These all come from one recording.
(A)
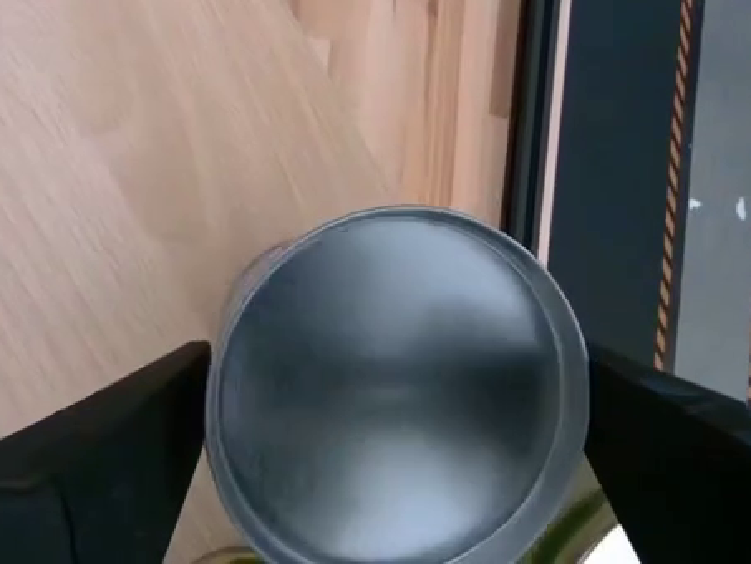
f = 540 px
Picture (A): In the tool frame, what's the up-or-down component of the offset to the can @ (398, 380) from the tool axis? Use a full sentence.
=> According to the wrist camera, the can @ (398, 380) sits relative to the claw's center line at 4 millimetres down.
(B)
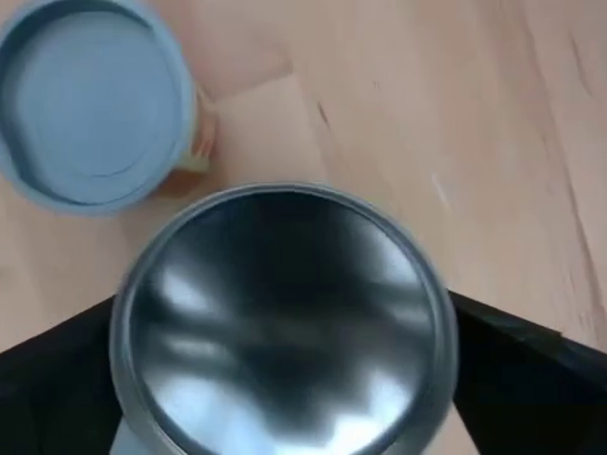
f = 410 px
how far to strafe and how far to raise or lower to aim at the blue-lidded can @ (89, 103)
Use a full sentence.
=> The lateral and vertical move bringing the gripper in line with the blue-lidded can @ (89, 103) is 62 millimetres left and 48 millimetres up.
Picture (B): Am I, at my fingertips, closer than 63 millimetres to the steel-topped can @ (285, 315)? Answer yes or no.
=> Yes.
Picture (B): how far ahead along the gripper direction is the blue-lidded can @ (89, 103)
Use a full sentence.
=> The along-axis distance from the fingertips to the blue-lidded can @ (89, 103) works out to 39 millimetres.
